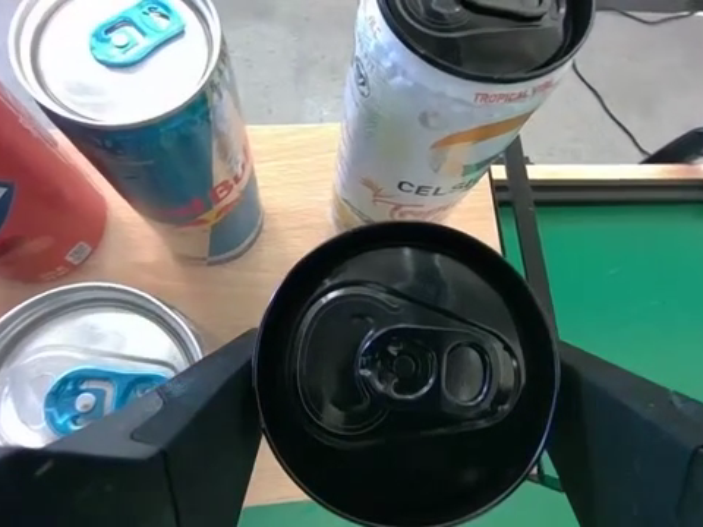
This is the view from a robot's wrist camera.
Would a 0.02 m advance of the TCP along its approach vector fall short of the white can at <445, 132>?
[A] Yes
[B] No
A
what's the in-plane offset to the white can at <445, 132> from the tool tip's line
[A] right 0.01 m; down 0.05 m
[B] right 0.01 m; up 0.05 m
B
